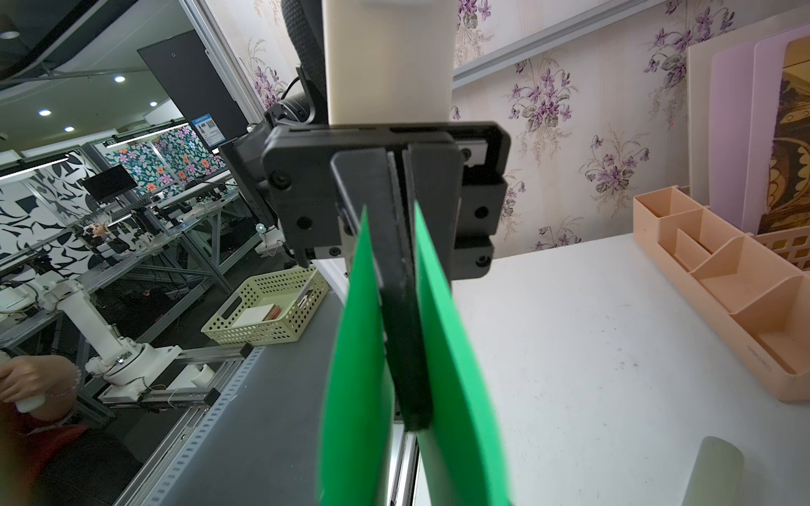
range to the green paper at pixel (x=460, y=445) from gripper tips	4.8cm
